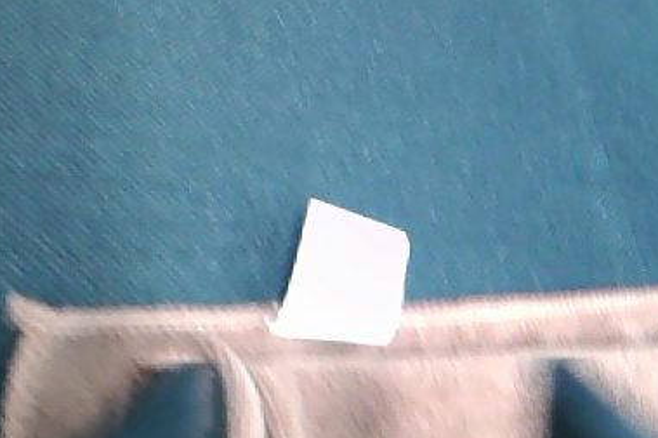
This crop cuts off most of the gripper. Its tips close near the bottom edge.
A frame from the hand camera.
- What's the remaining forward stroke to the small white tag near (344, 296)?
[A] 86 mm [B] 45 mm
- A
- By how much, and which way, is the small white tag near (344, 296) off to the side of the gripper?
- Left: 5 mm.
